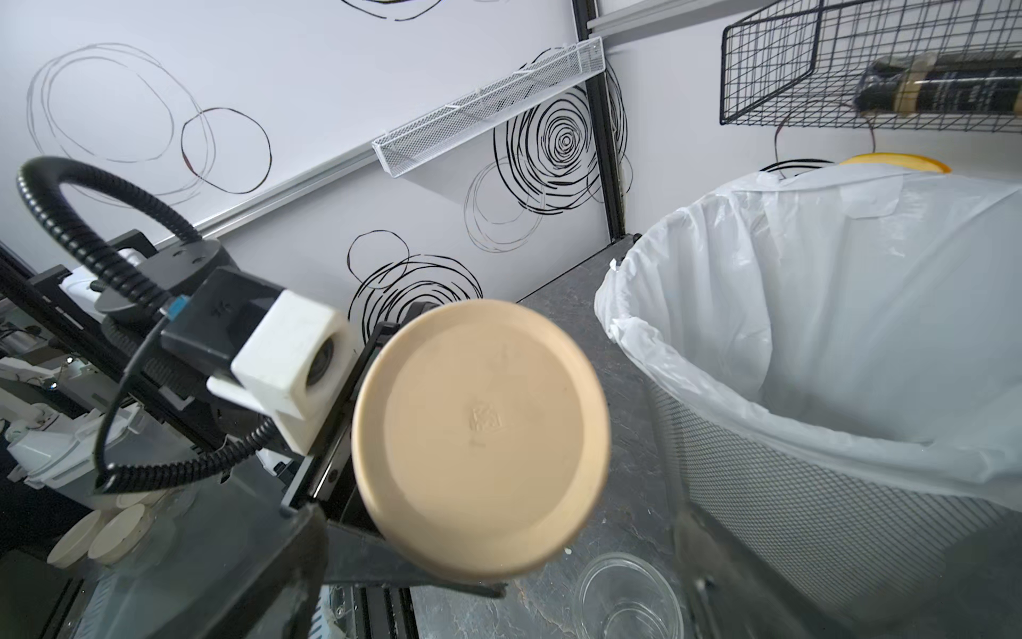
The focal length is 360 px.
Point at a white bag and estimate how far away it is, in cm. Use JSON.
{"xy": [814, 302], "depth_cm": 32.7}
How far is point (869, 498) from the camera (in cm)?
17.6
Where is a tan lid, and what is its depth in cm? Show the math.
Location: (480, 435)
Opposite edges: (352, 440), (609, 440)
Size in pixels = 609 - 352 = 257 px
Physical size ~ 7.6 cm
Distance from the camera = focal length * physical size / size in pixels = 360 * 7.6 / 257 = 10.6 cm
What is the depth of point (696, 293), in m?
0.34
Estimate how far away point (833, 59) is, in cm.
41.1
